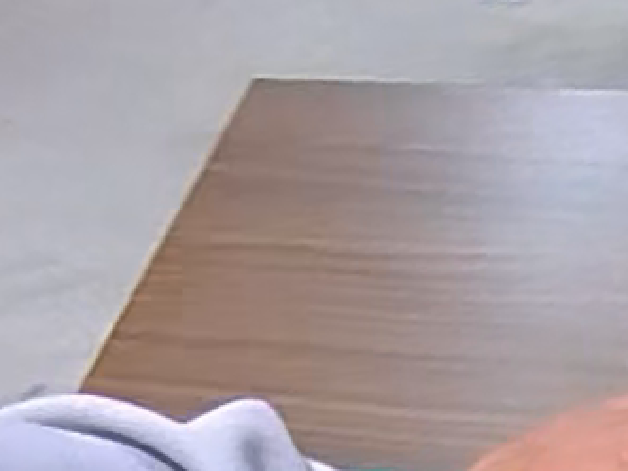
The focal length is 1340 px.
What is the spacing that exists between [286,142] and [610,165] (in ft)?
0.534

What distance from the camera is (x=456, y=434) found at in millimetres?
528

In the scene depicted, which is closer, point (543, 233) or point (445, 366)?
point (445, 366)

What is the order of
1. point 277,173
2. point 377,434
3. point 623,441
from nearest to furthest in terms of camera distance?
1. point 623,441
2. point 377,434
3. point 277,173

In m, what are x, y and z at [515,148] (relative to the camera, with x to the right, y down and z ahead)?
(0.101, -0.044, 0.665)

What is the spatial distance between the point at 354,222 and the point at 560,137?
0.120 m

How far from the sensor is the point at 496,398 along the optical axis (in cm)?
53.8

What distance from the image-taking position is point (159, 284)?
61.0 cm

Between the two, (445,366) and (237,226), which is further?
(237,226)

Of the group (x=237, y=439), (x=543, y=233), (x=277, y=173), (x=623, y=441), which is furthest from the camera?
(x=277, y=173)

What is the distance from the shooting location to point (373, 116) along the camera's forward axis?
26.79 inches

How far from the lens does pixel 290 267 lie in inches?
24.17

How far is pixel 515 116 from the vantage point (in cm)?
68.4

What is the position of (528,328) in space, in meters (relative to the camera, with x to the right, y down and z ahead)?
(0.092, 0.040, 0.568)

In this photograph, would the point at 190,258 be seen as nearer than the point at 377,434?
No

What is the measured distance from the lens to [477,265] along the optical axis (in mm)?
593

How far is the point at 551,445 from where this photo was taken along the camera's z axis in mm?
469

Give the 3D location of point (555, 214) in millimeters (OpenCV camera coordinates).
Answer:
(113, -10, 620)

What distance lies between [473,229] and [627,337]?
91mm

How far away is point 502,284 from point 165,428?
24.9 centimetres

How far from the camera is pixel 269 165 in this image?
675mm

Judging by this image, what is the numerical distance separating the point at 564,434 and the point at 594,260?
13.9 cm

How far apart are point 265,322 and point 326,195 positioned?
0.290 feet
